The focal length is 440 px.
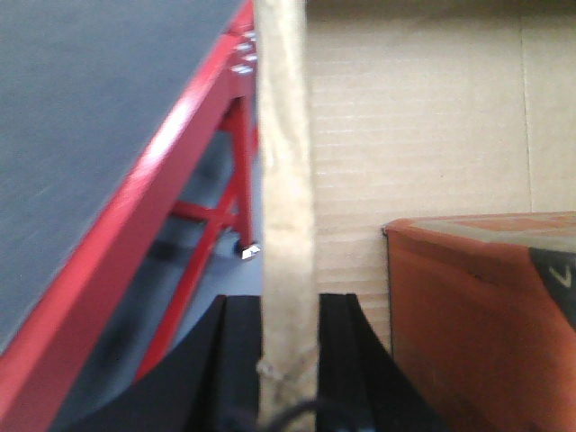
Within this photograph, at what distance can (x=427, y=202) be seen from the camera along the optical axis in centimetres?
25.4

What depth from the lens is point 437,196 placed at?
255 mm

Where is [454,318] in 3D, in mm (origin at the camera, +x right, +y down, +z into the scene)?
(73, 50, 183)

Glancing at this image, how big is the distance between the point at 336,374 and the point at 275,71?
0.057 meters

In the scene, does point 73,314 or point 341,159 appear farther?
point 73,314

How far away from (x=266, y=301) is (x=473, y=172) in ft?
0.701

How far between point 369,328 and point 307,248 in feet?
0.083

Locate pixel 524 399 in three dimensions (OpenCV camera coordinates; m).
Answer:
(0.079, 0.065, 0.142)

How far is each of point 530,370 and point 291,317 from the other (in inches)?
3.90

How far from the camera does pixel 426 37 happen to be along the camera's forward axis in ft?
0.850

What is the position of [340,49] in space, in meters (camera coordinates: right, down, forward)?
(0.037, -0.086, 0.261)

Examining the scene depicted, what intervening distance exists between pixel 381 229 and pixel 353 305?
14.9 centimetres

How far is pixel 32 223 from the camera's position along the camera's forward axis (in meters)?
0.474

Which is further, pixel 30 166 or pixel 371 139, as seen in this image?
pixel 30 166

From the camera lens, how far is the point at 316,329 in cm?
8.1

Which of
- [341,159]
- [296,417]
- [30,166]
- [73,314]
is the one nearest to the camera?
[296,417]

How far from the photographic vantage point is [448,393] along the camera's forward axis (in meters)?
0.199

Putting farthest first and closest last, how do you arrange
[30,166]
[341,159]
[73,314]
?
[30,166] → [73,314] → [341,159]

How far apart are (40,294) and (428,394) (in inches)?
14.16

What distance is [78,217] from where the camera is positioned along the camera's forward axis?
475 mm

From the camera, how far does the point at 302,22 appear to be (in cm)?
8.6

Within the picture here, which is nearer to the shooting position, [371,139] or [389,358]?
[389,358]

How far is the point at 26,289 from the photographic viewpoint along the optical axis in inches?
16.72
